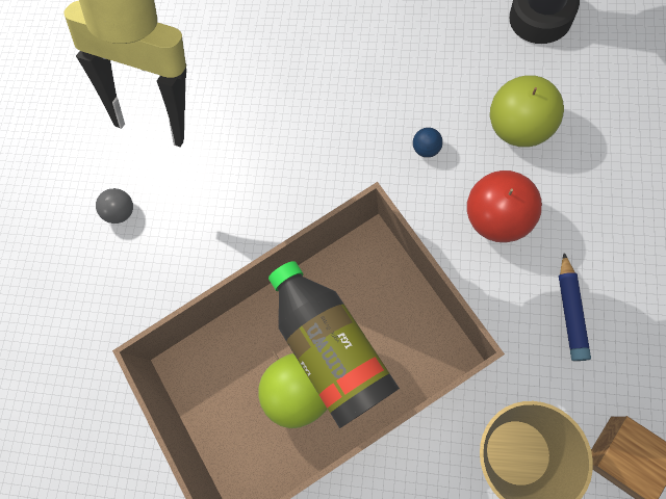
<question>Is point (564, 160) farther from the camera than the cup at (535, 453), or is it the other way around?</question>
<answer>point (564, 160)</answer>
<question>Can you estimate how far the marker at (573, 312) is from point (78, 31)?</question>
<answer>50.4 centimetres</answer>
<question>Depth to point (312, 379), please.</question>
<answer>49.3 centimetres</answer>
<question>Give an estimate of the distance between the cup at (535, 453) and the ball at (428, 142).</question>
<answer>32.8 centimetres</answer>
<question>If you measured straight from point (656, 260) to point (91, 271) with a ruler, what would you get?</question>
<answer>60.6 centimetres</answer>
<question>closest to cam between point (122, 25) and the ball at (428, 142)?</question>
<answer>point (122, 25)</answer>
